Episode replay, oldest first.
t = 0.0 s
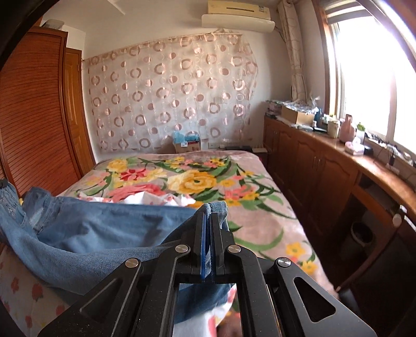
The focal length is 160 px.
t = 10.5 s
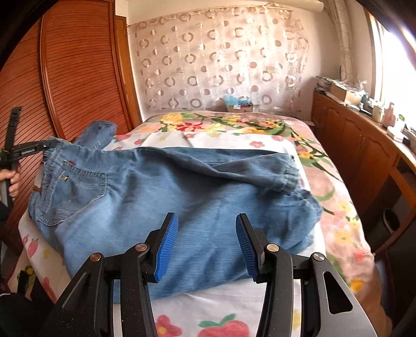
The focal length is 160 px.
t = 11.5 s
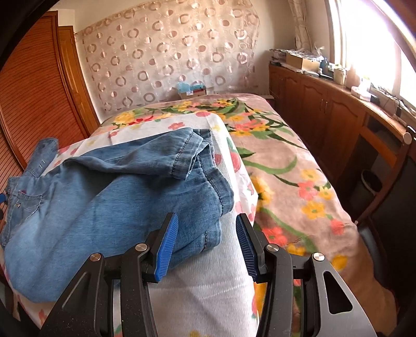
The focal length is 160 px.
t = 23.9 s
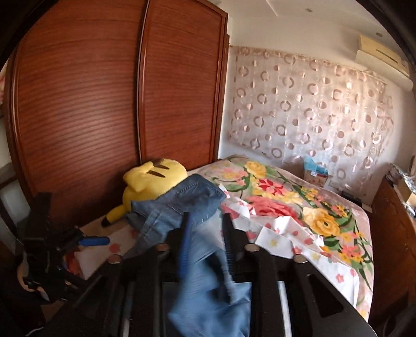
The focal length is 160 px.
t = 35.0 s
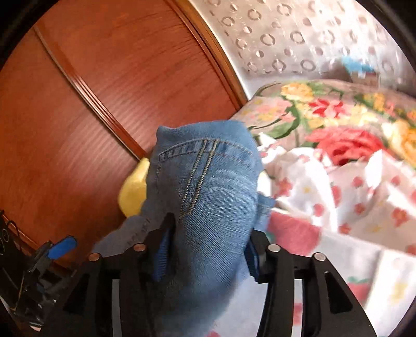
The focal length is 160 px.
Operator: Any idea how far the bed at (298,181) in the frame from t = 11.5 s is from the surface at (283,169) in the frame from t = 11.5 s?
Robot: Somewhere around 61 millimetres.
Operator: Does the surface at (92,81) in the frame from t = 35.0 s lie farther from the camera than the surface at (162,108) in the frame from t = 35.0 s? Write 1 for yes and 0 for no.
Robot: 0
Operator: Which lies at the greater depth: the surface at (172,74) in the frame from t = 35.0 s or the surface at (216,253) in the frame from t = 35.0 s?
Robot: the surface at (172,74) in the frame from t = 35.0 s
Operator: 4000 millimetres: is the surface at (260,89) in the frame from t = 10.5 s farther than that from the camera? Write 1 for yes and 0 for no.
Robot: 0
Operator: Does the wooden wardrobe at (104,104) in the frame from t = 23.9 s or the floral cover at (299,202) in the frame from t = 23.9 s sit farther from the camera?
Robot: That's the floral cover.
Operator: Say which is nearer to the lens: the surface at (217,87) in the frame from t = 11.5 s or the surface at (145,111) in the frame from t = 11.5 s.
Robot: The surface at (145,111) in the frame from t = 11.5 s, I think.
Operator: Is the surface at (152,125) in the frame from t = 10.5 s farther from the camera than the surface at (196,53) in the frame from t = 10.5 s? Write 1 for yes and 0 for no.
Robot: 0
